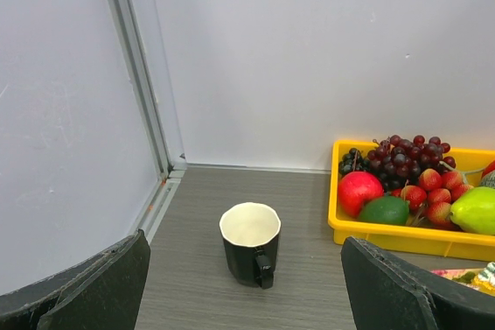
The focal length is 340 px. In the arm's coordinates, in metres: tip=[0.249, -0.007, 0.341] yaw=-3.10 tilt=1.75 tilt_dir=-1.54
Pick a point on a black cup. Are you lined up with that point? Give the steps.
Black cup: pixel (249, 227)
Spot straight below the gripper: below the picture
Gap right in the picture: about -0.012 m
Gap up in the picture: about 0.261 m
Picture right, in the arm's axes = (cos(yaw), sin(yaw)) = (cos(-3.10), sin(-3.10)) = (-0.999, -0.042)
Picture up, in the arm's axes = (-sin(yaw), cos(yaw)) = (0.042, -0.999)
Move = gap right * picture right + gap up * picture up = -0.012 * (-0.999, -0.042) + 0.261 * (0.042, -0.999) = (0.023, -0.260) m
New position = tip + move = (0.249, -0.007) + (0.023, -0.260) = (0.272, -0.267) m
Distance to move = sqrt(0.023^2 + (-0.260)^2) = 0.261 m
Lined up (within 0.02 m)? 0.261 >= 0.02, so no
